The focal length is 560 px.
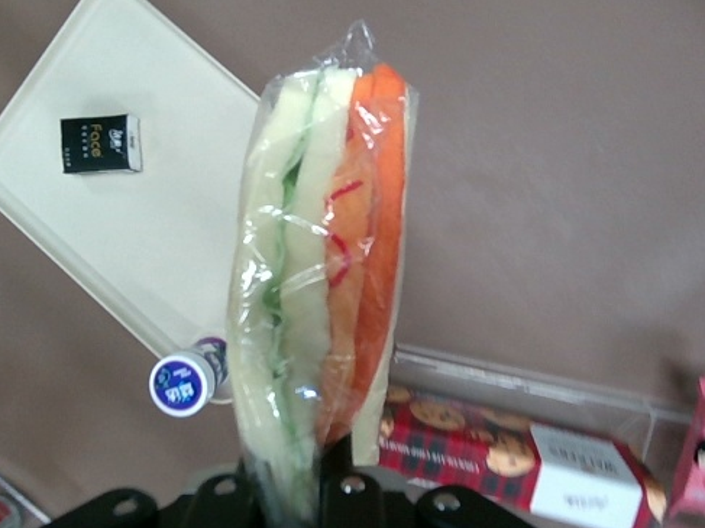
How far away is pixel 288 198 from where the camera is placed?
138 mm

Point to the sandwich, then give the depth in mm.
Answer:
(316, 275), 133 mm

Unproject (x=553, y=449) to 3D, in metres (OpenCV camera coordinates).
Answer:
(0.161, 0.149, 0.453)

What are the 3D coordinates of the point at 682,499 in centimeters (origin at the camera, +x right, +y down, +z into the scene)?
(26.7, 19.1, 45.8)

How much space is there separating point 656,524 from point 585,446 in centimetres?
7.3

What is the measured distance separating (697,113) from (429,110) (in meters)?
0.234

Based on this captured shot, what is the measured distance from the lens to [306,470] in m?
0.124

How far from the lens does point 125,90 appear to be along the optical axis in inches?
21.81

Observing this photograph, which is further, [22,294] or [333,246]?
[22,294]

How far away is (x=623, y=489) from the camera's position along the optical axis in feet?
1.370

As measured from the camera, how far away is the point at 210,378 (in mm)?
492

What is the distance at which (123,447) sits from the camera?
59.2 centimetres

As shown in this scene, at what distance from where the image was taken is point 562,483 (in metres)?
0.423

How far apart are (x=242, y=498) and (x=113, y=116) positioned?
1.663 ft

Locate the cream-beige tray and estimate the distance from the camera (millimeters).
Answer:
[164, 246], 564 millimeters

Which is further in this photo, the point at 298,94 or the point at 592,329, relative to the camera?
the point at 592,329

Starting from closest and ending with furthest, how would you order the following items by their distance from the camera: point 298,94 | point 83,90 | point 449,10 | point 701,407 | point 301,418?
point 301,418
point 298,94
point 701,407
point 449,10
point 83,90

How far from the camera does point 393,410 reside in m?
0.465

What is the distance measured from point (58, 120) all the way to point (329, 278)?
548mm
